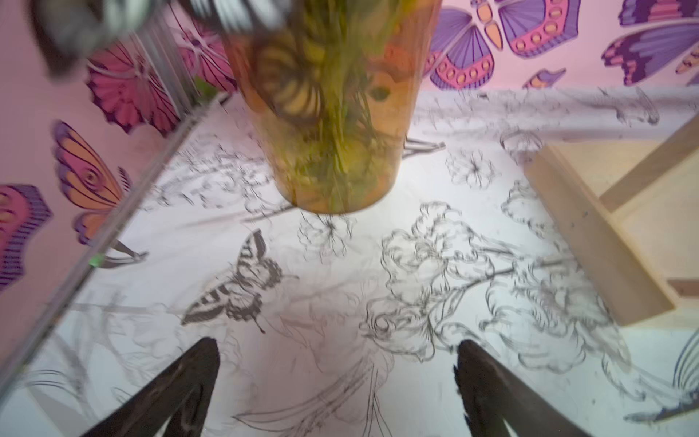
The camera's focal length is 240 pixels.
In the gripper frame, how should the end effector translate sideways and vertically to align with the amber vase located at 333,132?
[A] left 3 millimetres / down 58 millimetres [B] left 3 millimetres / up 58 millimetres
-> [B] left 3 millimetres / up 58 millimetres
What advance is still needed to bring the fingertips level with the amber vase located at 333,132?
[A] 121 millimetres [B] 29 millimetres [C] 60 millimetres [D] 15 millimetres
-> [A] 121 millimetres
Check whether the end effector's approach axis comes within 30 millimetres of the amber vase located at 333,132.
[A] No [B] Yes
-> [A] No
